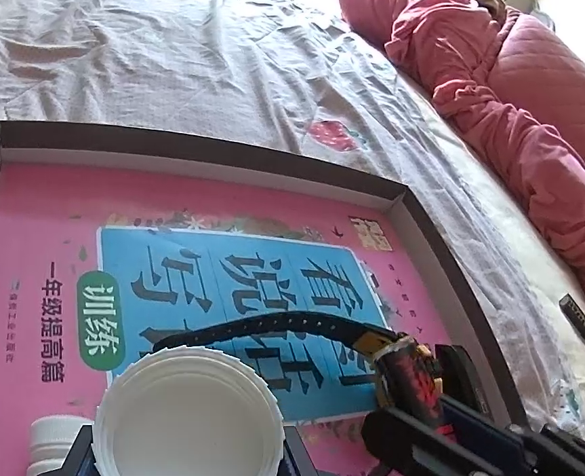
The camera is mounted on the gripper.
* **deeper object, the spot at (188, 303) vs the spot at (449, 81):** The spot at (449, 81)
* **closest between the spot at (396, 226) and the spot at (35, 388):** The spot at (35, 388)
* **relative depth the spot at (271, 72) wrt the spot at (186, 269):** 274 millimetres
